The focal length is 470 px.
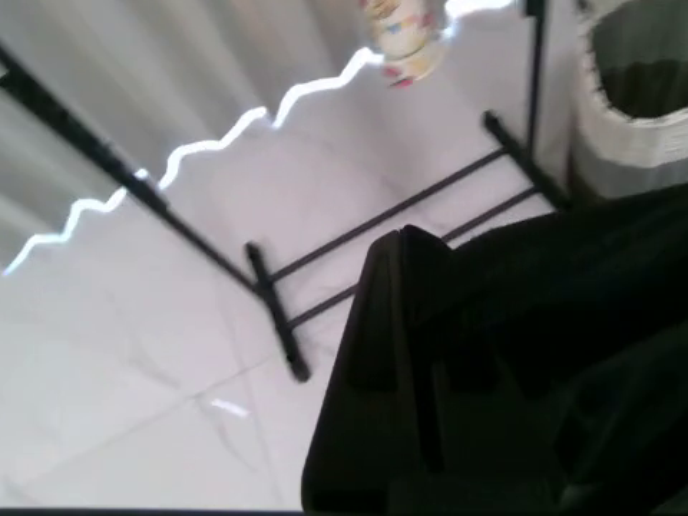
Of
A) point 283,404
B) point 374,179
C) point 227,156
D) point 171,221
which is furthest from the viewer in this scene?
point 227,156

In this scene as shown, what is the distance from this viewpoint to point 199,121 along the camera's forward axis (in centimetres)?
137.0

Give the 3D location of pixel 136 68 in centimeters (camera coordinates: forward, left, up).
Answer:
(117.4, 51.2, 47.0)

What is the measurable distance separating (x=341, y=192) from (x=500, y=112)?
18.70 inches

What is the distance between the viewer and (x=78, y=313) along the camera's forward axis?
1.312 meters

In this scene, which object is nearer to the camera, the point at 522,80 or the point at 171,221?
the point at 171,221

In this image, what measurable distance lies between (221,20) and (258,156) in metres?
0.369

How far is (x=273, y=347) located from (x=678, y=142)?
34.74 inches

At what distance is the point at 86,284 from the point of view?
4.418ft

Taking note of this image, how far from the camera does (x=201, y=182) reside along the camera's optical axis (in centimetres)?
139.8

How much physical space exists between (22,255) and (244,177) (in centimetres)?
72.9

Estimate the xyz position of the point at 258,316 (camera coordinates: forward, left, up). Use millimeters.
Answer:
(1159, 209, -143)

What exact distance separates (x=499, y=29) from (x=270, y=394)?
1199 millimetres

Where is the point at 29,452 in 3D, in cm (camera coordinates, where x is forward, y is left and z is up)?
(116.1, 76.5, -47.4)

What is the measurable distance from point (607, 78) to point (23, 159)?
4.769 feet

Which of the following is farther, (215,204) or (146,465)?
(215,204)

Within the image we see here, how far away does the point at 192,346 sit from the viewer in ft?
3.847

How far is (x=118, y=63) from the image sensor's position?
1.150 meters

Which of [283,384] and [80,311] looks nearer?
[283,384]

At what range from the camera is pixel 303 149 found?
135.7cm

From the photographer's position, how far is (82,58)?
1106 mm

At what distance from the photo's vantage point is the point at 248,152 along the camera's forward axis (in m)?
1.403

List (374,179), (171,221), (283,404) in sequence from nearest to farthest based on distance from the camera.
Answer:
(171,221) → (283,404) → (374,179)
